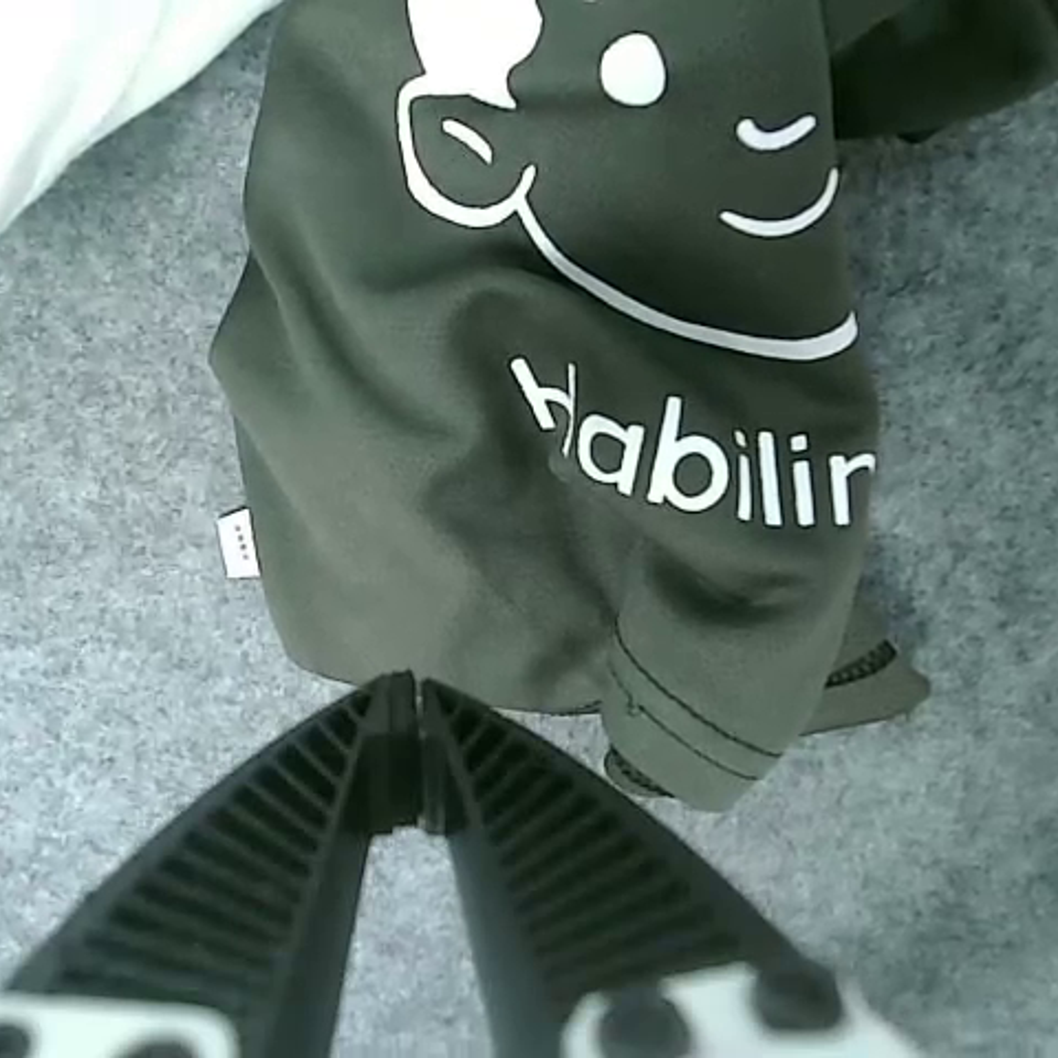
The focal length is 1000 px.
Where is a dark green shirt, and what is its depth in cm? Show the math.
Pixel: (547, 331)
Endpoints: (242, 197), (874, 392)
Apparent size = √((874 - 242)² + (392 - 197)²) = 661 px
Real size ≈ 10.4 cm
Distance = focal length · real size / apparent size = 1000 · 10.4 / 661 = 15.7 cm
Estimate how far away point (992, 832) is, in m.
0.218
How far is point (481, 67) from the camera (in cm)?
14.3
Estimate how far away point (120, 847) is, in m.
0.203
